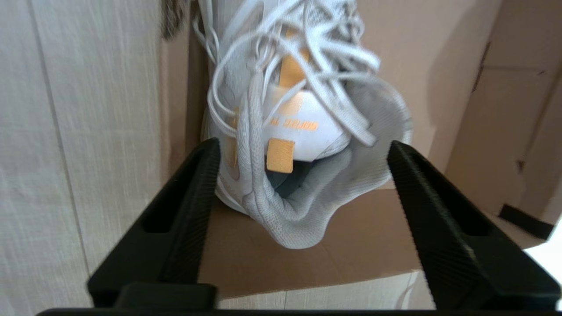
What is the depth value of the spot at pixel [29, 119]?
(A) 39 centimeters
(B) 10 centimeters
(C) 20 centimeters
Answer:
(C)
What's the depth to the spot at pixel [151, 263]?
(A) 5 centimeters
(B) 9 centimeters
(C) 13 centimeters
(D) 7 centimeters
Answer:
(D)
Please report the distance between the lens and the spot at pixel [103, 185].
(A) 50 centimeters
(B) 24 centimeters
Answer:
(B)
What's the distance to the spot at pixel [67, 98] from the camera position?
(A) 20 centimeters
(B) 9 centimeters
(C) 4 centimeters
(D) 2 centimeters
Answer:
(A)
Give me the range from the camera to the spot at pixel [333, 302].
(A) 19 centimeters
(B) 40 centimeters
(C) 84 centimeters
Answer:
(B)
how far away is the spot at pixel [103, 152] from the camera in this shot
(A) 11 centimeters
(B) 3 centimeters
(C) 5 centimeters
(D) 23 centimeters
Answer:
(D)
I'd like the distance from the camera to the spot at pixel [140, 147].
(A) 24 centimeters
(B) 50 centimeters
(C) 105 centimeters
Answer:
(A)
